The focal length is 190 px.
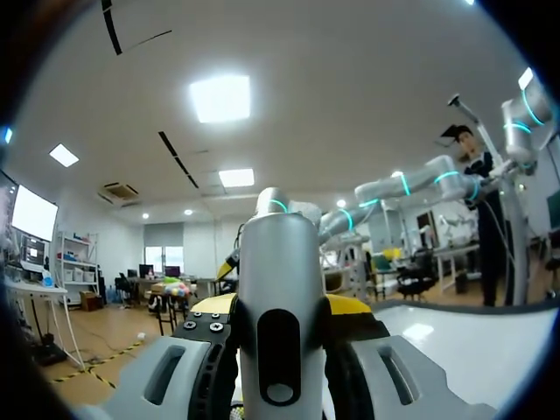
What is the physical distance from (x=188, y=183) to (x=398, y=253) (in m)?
5.298

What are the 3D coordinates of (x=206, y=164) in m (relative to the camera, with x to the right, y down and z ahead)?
(-1.272, -0.838, 2.745)

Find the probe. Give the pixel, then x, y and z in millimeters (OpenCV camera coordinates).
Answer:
[280,290], at (-2, 34, 80)

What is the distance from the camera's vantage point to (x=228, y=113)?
172.5 centimetres

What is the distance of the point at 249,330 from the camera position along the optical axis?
78 millimetres

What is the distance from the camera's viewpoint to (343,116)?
204.1 cm

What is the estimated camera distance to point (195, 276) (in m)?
4.379

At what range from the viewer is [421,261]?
227.2 cm

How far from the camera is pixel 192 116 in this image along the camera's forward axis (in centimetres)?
173.7

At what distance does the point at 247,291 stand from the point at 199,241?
5152mm

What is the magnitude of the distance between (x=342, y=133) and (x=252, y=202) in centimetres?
272.5

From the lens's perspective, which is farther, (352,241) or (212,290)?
(212,290)

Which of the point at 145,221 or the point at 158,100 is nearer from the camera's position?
the point at 158,100

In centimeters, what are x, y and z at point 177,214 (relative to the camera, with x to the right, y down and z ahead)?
(-285.8, -4.5, 436.6)

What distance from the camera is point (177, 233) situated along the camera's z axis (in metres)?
4.577

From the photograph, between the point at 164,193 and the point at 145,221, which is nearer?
the point at 164,193

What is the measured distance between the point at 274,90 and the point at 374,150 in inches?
79.63

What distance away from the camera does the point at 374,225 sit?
497.9cm
